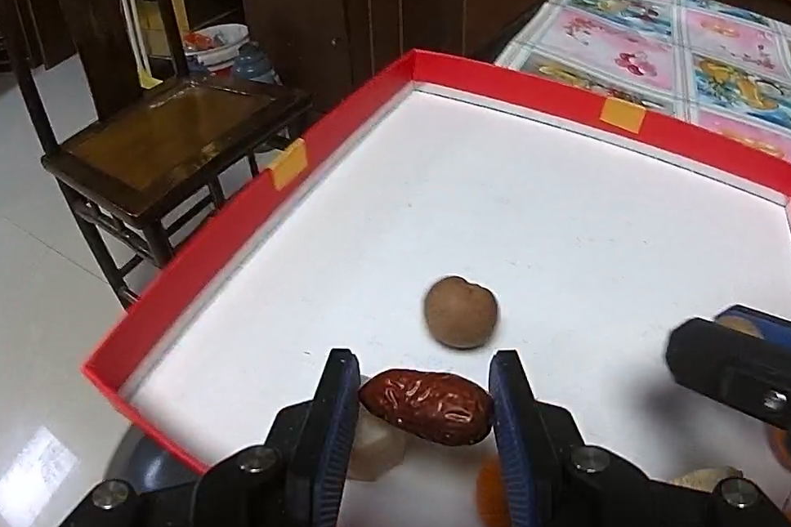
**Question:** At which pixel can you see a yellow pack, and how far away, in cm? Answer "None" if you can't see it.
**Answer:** None

**Question:** Does this frame include the pale chunk?
**Answer:** Yep

**Question:** What's the z-distance of the wrinkled red date from the camera? Answer "None" if you can't see it.
**Answer:** The camera is 11.0 cm from the wrinkled red date.

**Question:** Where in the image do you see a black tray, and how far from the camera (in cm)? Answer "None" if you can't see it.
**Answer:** None

**Question:** Do you know how wide the round brown fruit is? Answer "None" if you can't see it.
**Answer:** That'd be about 2.6 cm.

